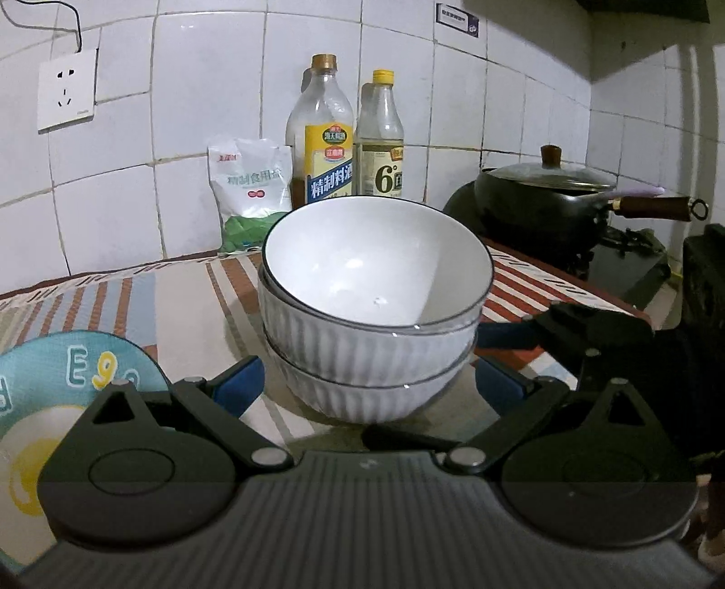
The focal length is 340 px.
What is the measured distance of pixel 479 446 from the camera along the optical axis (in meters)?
0.06

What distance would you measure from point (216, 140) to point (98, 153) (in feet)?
0.54

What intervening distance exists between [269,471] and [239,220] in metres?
0.39

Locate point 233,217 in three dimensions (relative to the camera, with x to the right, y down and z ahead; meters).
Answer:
(-0.168, -0.079, 0.402)

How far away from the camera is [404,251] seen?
0.719ft

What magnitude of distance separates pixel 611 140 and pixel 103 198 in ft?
4.26

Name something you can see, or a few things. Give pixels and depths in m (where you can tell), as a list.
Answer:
- top bowl [376,263]: 0.222 m
- lidded black wok [553,195]: 0.431 m
- salt bag [249,195]: 0.406 m
- round blue egg-print mat [59,390]

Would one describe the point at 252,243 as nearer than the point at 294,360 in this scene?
No

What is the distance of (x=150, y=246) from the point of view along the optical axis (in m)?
0.39

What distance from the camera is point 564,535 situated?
3.4cm

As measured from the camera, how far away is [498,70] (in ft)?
1.93

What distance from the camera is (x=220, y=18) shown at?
0.31m

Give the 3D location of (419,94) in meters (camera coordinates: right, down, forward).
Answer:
(0.092, -0.318, 0.517)

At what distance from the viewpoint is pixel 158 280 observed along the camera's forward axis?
1.097 feet

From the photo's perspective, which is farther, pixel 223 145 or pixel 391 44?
pixel 391 44

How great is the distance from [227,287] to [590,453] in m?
0.34

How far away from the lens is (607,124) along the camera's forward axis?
0.82 metres

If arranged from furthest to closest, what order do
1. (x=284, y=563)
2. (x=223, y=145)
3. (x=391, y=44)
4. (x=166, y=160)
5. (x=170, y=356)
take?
(x=391, y=44), (x=223, y=145), (x=166, y=160), (x=170, y=356), (x=284, y=563)
